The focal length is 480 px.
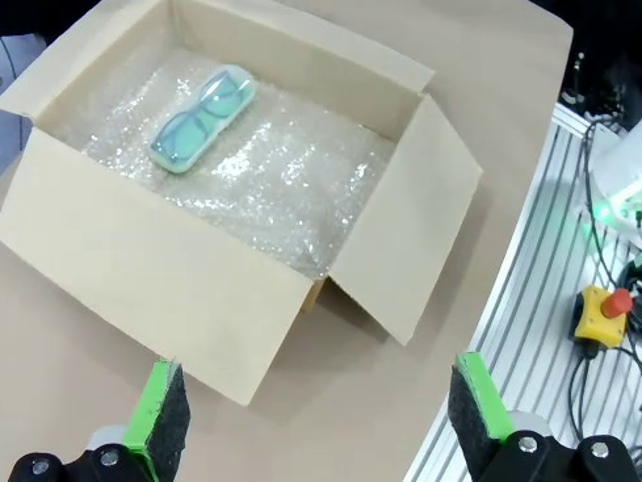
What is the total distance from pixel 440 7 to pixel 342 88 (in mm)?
326

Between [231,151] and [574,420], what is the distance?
621 mm

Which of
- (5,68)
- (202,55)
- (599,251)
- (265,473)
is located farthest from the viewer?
(5,68)

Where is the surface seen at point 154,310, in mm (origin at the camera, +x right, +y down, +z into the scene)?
(-151, 63, 411)

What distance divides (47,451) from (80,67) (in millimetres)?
420

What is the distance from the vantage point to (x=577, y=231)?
0.758m

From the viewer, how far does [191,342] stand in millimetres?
407

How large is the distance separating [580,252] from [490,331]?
24.3 cm

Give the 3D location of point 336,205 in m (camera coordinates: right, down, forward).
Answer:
(0.018, -0.040, 0.537)

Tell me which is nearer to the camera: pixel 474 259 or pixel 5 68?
pixel 474 259

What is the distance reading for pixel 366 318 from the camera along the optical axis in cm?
49.6

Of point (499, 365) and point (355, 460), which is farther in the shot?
point (499, 365)

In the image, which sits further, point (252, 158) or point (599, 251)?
point (599, 251)

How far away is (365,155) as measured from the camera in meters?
0.571

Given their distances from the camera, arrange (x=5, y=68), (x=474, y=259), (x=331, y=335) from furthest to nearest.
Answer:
(x=5, y=68) > (x=474, y=259) > (x=331, y=335)

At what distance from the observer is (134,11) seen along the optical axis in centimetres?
52.5

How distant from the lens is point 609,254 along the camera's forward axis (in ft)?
2.457

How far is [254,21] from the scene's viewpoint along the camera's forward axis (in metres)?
0.532

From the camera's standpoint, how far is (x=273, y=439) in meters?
0.434

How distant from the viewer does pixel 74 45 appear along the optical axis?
0.501m

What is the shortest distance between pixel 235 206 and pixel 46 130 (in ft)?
0.768

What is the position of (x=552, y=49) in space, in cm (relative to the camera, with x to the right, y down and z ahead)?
(41.1, -33.8, 72.9)

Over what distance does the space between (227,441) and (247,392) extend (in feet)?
0.236
